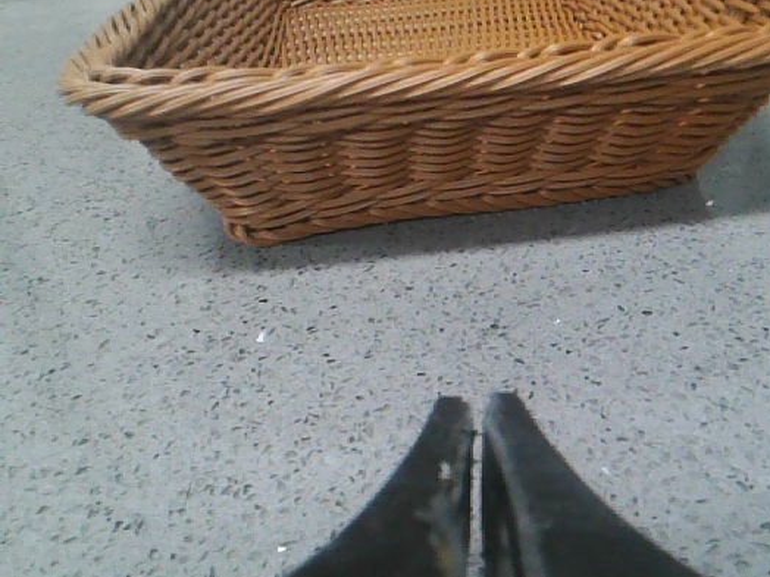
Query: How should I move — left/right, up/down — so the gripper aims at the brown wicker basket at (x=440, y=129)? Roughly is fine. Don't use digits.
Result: one centimetre left, four centimetres up
